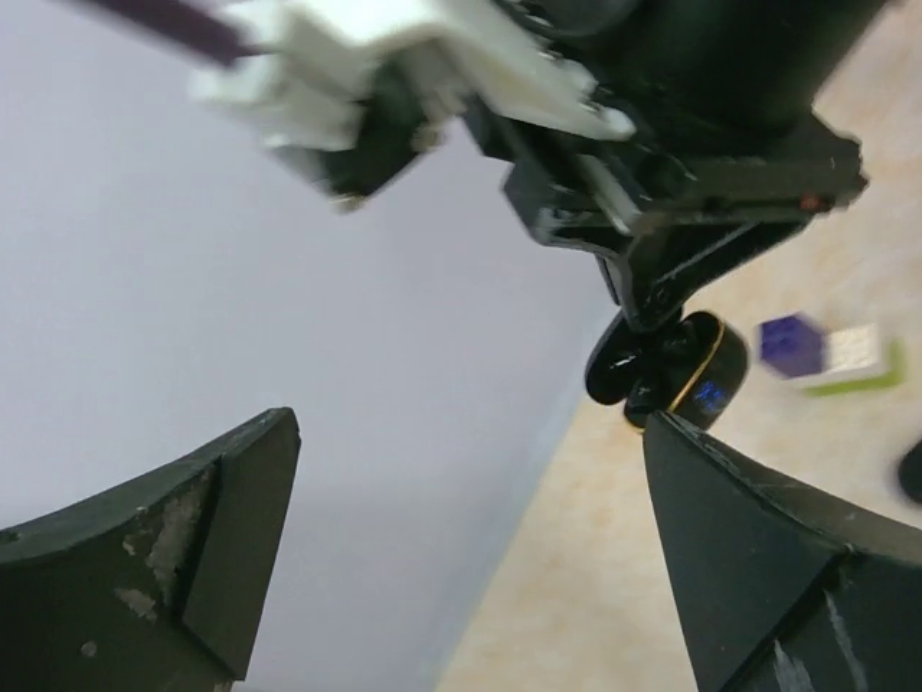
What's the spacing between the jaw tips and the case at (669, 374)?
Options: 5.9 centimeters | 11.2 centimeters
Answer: 11.2 centimeters
